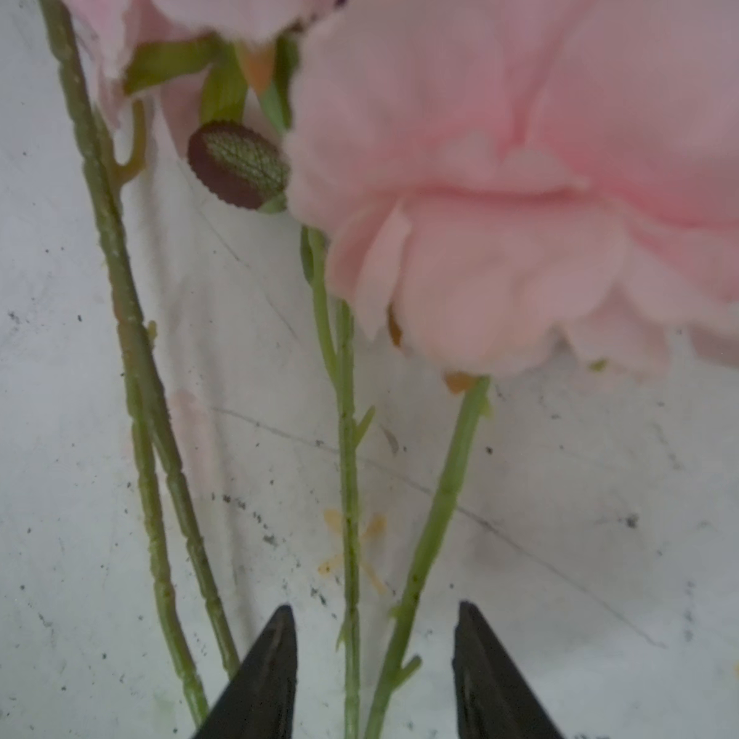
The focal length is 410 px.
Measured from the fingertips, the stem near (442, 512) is 3cm away.
